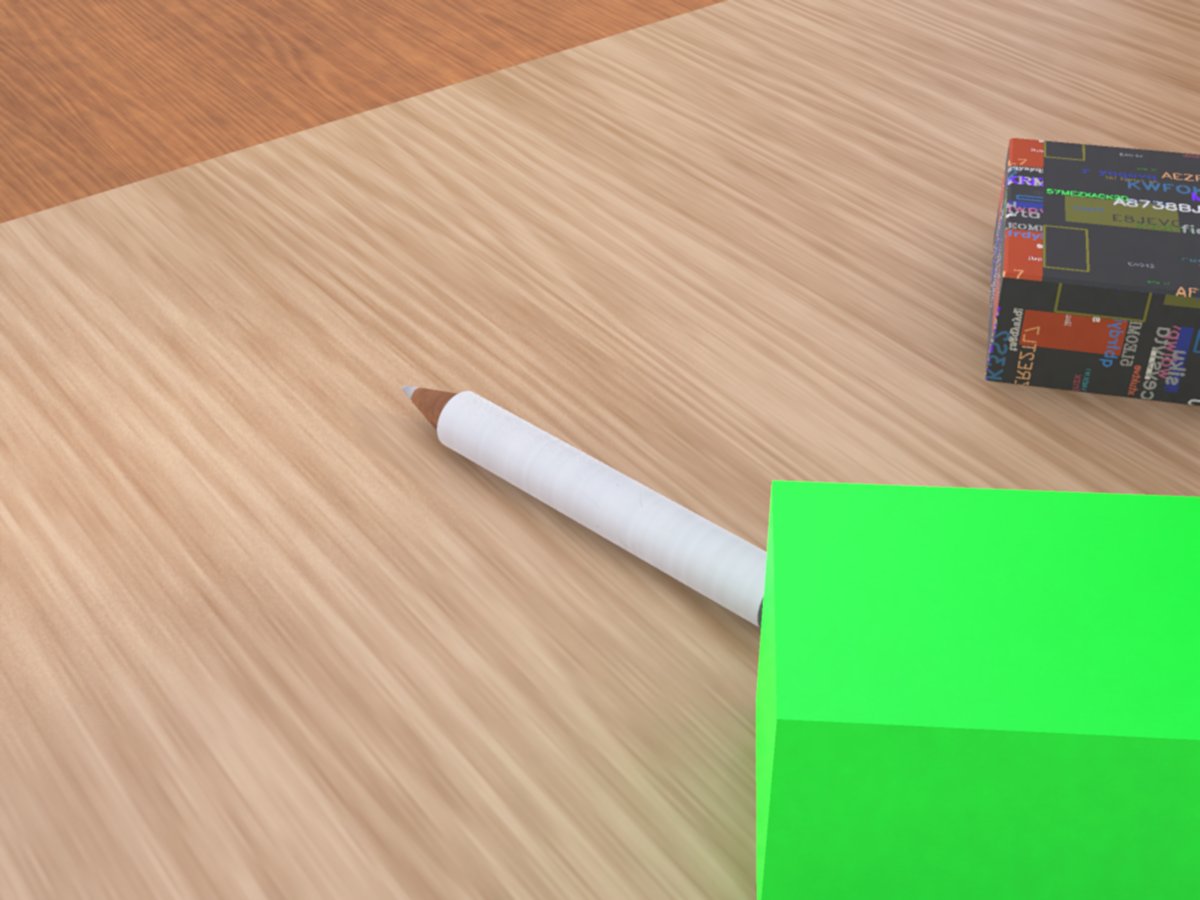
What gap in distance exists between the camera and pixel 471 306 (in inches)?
15.19

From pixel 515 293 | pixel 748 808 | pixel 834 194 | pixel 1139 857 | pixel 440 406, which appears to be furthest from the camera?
pixel 834 194

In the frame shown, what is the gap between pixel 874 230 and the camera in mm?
414

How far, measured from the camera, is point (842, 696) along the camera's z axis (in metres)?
0.208

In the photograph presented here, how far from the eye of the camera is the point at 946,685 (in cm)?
20.9

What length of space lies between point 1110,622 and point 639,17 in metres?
2.428

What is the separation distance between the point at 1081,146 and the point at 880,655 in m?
0.220

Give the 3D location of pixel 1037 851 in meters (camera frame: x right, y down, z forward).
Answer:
(0.063, 0.058, 0.218)

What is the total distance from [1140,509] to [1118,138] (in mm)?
251

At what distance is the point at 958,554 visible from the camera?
0.231m

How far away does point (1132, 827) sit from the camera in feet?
0.698

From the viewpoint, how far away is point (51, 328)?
1.247 ft

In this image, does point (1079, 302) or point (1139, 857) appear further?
point (1079, 302)

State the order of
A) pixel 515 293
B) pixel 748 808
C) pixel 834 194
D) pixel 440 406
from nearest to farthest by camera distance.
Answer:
pixel 748 808
pixel 440 406
pixel 515 293
pixel 834 194

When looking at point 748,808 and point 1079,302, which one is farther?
point 1079,302

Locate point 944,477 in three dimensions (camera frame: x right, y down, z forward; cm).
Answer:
(7.5, 0.6, 32.9)

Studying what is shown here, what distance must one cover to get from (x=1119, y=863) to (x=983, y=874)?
1.9 centimetres

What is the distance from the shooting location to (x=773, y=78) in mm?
493

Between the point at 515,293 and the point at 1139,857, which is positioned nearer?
the point at 1139,857

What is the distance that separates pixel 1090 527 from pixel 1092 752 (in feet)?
0.143

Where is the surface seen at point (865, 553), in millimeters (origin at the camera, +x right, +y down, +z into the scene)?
(40, 16, 231)

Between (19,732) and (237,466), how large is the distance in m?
0.081

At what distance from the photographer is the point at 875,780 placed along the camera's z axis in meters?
0.211
